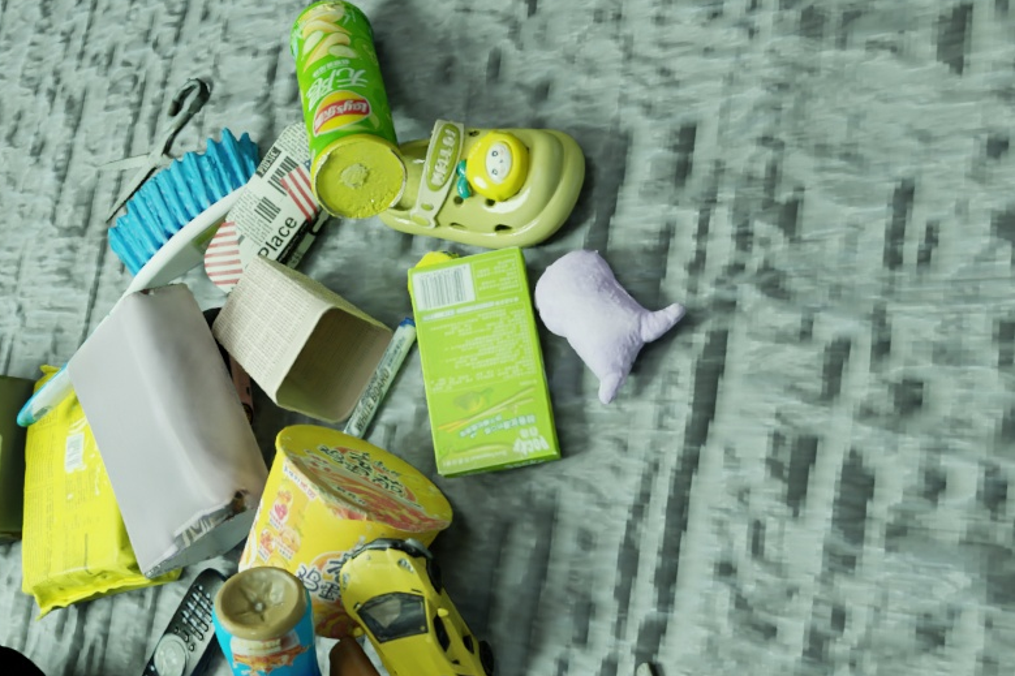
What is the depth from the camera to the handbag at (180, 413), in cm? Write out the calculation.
Opposite edges: (128, 293), (222, 555)
Real size parallel to the image plane ≈ 22.4 cm
Size in the image = √((222 - 128)² + (555 - 293)²) = 278 px
Focal length ≈ 1200 px
Distance from the camera = focal length × real size / size in the image = 1200 × 22.4 / 278 = 96.7 cm
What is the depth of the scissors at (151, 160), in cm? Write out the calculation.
Opposite edges: (210, 78), (106, 224)
Real size parallel to the image plane ≈ 17.4 cm
Size in the image = √((210 - 106)² + (224 - 78)²) = 179 px
Distance from the camera = focal length × real size / size in the image = 1200 × 17.4 / 179 = 116.6 cm
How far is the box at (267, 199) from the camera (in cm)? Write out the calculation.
Opposite edges: (306, 132), (211, 281)
Real size parallel to the image plane ≈ 14.8 cm
Size in the image = √((306 - 211)² + (281 - 132)²) = 177 px
Distance from the camera = focal length × real size / size in the image = 1200 × 14.8 / 177 = 100.3 cm
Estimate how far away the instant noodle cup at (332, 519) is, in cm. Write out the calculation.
Opposite edges: (434, 482), (315, 627)
Real size parallel to the image plane ≈ 13.6 cm
Size in the image = √((434 - 315)² + (627 - 482)²) = 188 px
Distance from the camera = focal length × real size / size in the image = 1200 × 13.6 / 188 = 86.8 cm
